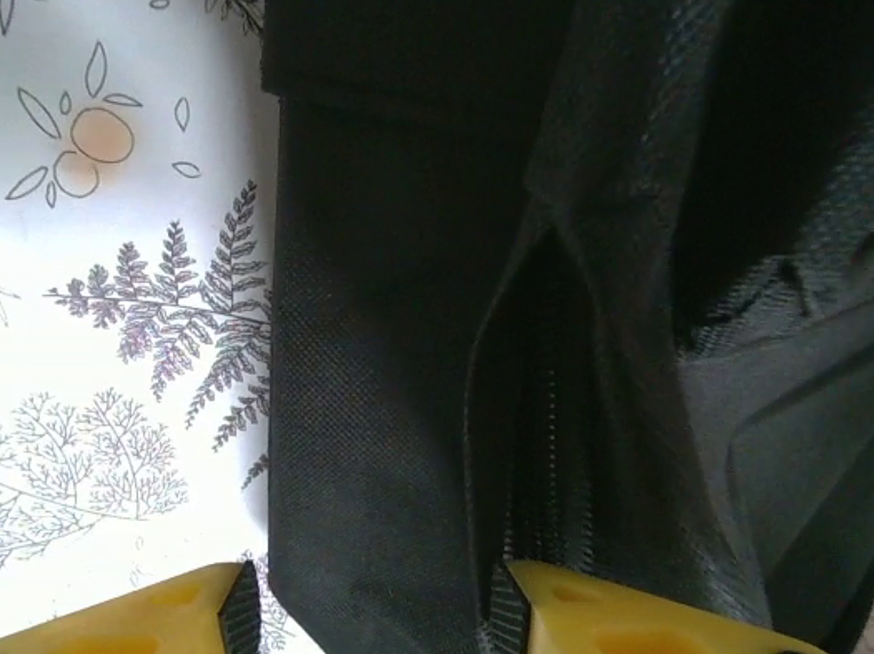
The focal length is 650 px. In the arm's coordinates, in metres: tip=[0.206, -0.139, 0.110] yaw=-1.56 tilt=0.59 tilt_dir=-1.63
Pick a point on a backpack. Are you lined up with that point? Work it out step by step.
Backpack: at (392, 368)
Spot straight below the gripper: (160, 343)
Gap right in the image ≈ 0.021 m
Gap up in the image ≈ 0.018 m, after correcting for the viewing angle (in raw pixels, the point is below the landing spot)
Image right, in the arm's axes = (cos(yaw), sin(yaw)) = (cos(-1.56), sin(-1.56)) = (0.011, -1.000)
Image up, in the arm's axes = (-sin(yaw), cos(yaw)) = (1.000, 0.011)
Move = gap right * image right + gap up * image up = 0.021 * (0.011, -1.000) + 0.018 * (1.000, 0.011) = (0.018, -0.021) m
Target = tip + move = (0.206, -0.139) + (0.018, -0.021) = (0.224, -0.160) m
Distance to move = sqrt(0.018^2 + (-0.021)^2) = 0.028 m
Lined up (within 0.02 m)? 0.028 >= 0.02, so no
